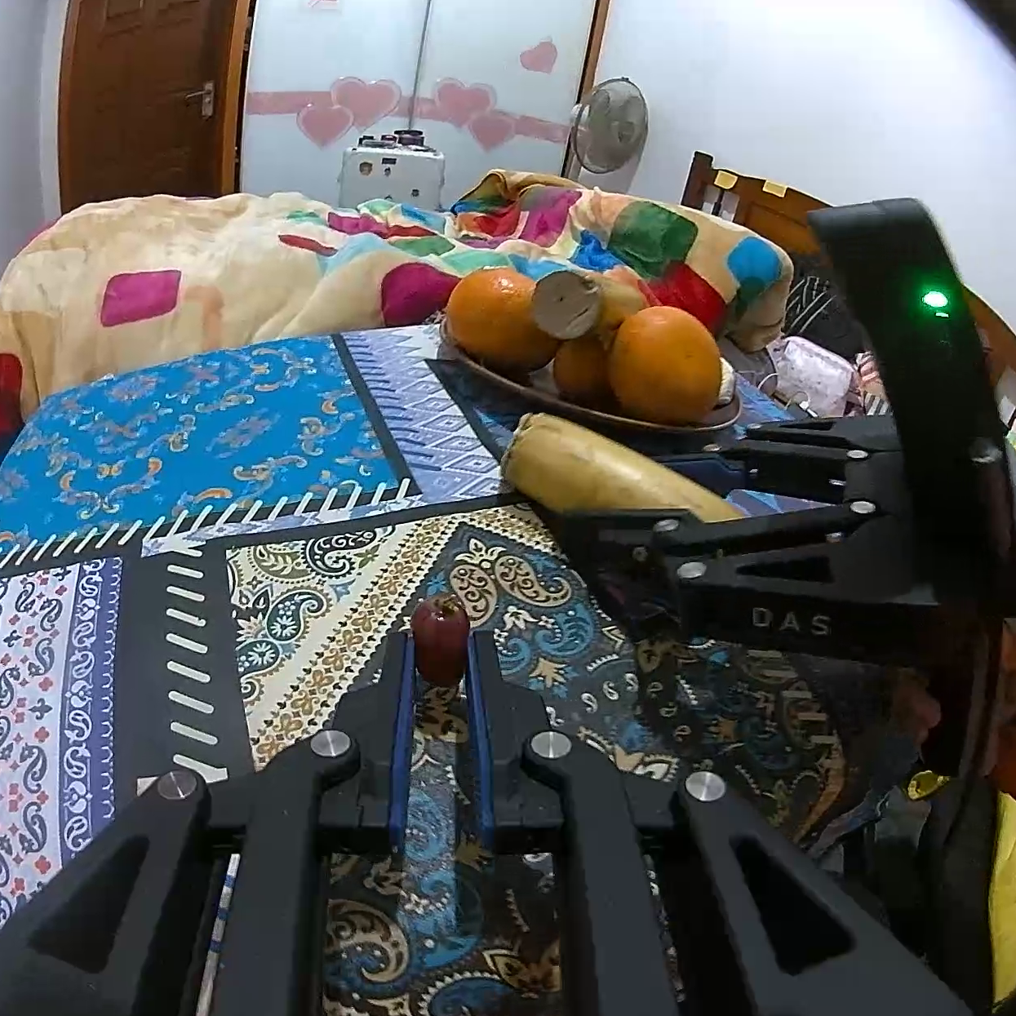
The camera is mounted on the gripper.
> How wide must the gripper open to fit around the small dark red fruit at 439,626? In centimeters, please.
1.3 centimeters
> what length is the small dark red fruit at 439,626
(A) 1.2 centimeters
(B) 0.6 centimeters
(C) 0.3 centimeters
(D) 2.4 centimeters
(D)
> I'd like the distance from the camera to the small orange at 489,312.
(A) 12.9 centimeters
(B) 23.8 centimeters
(B)
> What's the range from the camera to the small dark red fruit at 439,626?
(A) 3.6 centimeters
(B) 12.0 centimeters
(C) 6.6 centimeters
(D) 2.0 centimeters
(B)
